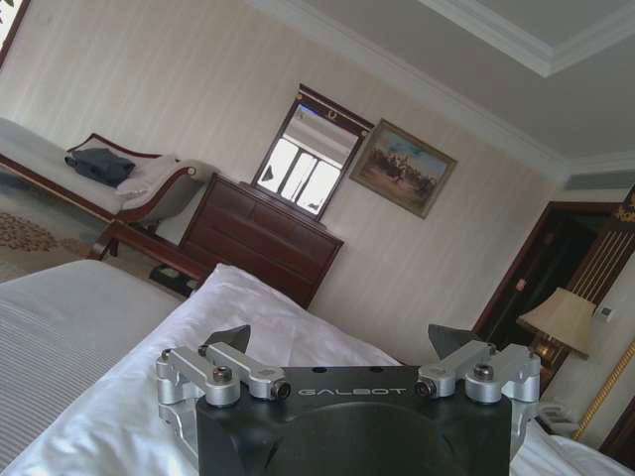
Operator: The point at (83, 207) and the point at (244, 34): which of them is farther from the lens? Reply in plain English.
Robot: That would be the point at (244, 34).
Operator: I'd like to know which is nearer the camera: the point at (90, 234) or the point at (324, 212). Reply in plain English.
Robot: Pretty sure it's the point at (90, 234).
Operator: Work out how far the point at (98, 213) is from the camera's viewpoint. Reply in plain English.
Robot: About 2.75 m.
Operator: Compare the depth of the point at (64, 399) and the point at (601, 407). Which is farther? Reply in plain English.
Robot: The point at (601, 407) lies farther out.
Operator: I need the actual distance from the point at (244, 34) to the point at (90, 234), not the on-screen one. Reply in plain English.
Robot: Just about 2.10 m.
